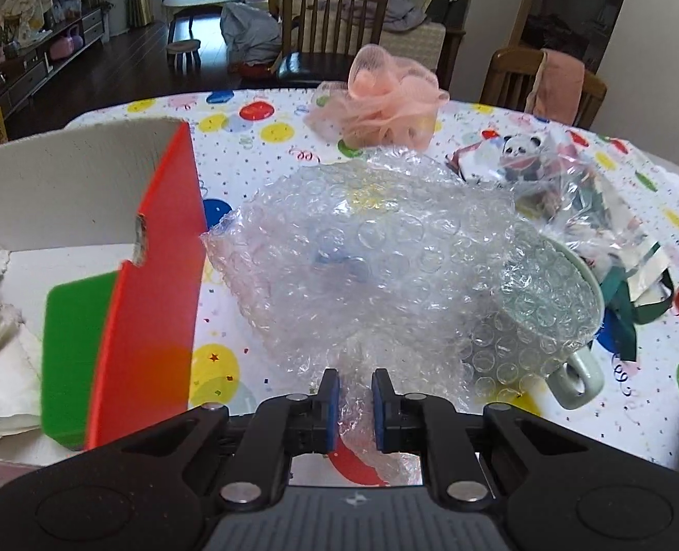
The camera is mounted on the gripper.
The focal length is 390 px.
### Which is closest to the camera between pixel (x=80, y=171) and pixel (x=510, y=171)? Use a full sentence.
Depth-wise, of pixel (x=80, y=171) and pixel (x=510, y=171), the nearer is pixel (x=80, y=171).

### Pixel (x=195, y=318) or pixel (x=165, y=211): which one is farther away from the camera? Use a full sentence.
Between pixel (x=195, y=318) and pixel (x=165, y=211), the greater distance from the camera belongs to pixel (x=195, y=318).

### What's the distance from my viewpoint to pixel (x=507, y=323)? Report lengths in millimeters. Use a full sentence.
The z-distance from the camera to pixel (x=507, y=323) is 180 mm.

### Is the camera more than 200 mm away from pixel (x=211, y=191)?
yes

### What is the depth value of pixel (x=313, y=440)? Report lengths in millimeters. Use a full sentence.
Pixel (x=313, y=440) sits 95 mm from the camera.

